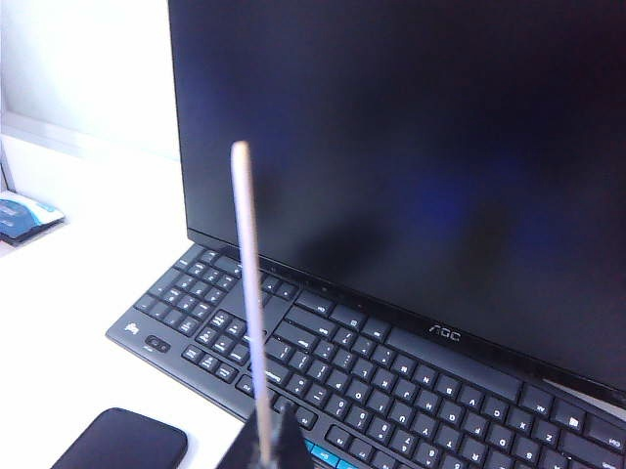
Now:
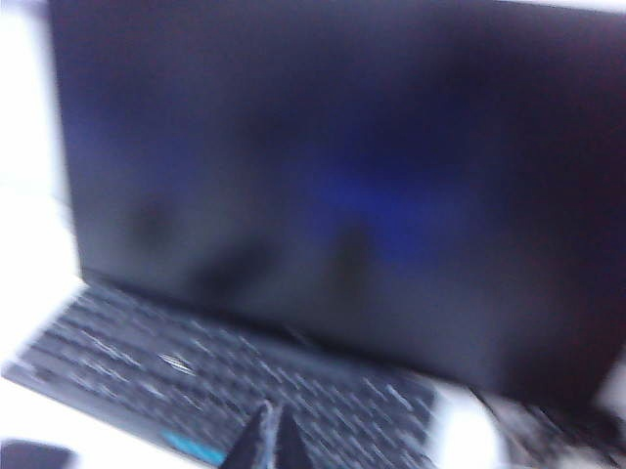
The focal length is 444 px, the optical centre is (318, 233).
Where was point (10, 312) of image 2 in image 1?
[116, 272]
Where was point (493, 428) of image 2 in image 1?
out of view
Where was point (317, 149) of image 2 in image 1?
[510, 82]
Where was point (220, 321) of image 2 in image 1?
[338, 300]
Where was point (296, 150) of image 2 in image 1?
[479, 85]
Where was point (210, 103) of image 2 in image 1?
[369, 23]
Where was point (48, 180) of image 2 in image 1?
[157, 137]
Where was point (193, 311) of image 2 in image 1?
[307, 286]
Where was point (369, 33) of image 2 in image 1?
out of view
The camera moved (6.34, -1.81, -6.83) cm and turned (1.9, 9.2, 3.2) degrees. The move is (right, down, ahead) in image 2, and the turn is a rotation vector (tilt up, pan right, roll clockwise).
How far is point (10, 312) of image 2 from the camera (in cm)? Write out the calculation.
In image 1: (116, 272)
Lens distortion: small
Corrected for the turn = (116, 272) rotated by (-1.9, -9.2, -3.2) degrees = (25, 306)
Parallax in x = 25 - 10 = 15 px
Pixels from centre = 25 - 318 = -293 px
Depth = (focal length × move right - pixels from centre × move ahead) / parallax = (444 × 6.34 - (-293) × (-6.83)) / 15 = (2814.96 - 2001.19) / 15 = 813.77 / 15 = 54.3 cm
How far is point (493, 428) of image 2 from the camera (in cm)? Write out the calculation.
In image 1: out of view, so can't triangulate
Depth ≈ 47.1 cm
